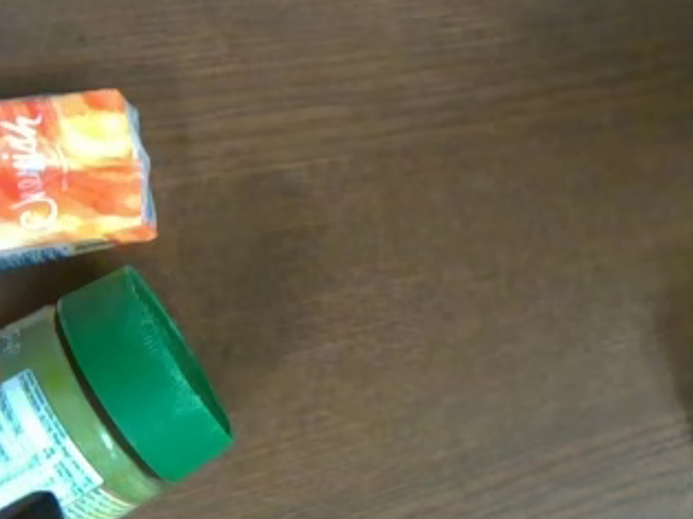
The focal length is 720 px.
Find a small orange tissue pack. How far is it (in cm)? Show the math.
Pixel: (23, 171)
Opposite edges: (13, 100), (32, 260)
Apparent span = √((32 - 13)² + (260 - 100)²) = 161 px
Physical span ≈ 5.4 cm
Distance = focal length · physical span / apparent span = 720 · 5.4 / 161 = 24.1 cm
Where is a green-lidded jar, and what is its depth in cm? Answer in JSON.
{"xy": [67, 409], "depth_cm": 19.0}
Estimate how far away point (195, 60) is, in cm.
28.2
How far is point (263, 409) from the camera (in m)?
0.263
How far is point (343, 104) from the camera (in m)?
0.289
